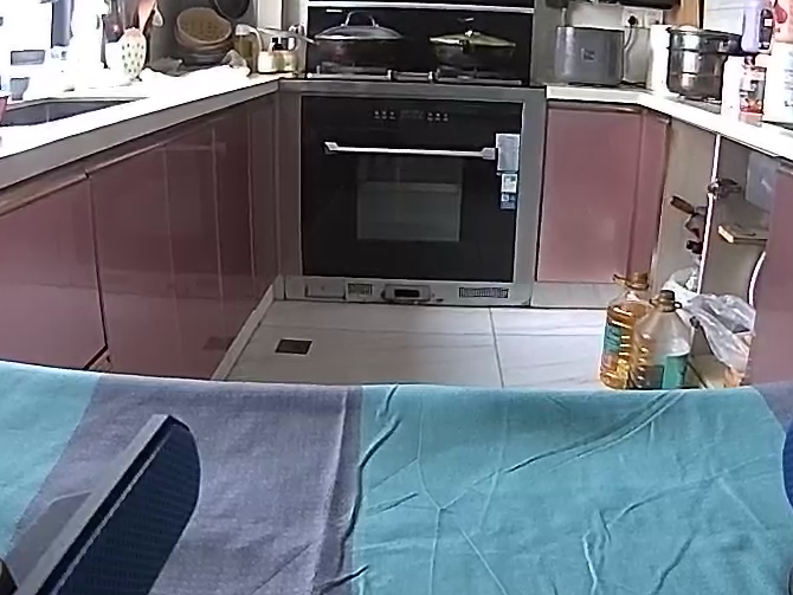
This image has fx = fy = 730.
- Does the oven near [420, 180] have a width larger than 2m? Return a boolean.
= False
